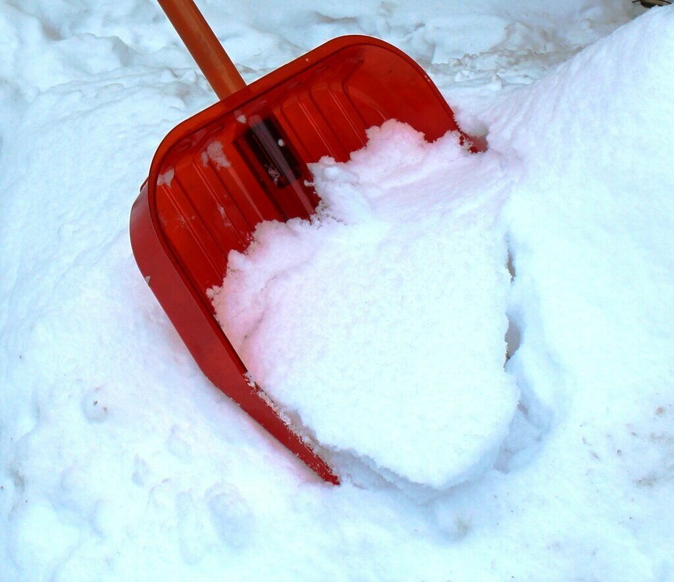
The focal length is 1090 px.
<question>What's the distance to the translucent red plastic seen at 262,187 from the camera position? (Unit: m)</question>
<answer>1.25</answer>
